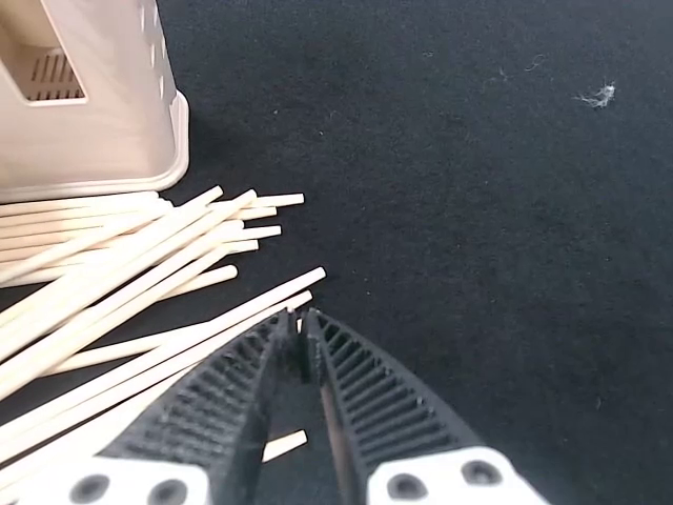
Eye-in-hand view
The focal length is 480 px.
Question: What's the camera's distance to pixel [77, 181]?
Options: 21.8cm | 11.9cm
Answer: 21.8cm

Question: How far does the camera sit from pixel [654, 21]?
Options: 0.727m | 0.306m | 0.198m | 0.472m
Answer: 0.306m

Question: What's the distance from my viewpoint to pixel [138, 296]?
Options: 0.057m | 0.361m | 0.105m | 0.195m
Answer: 0.195m

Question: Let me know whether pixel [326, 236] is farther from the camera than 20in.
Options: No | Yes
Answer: No

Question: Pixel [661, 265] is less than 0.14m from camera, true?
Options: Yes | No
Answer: No

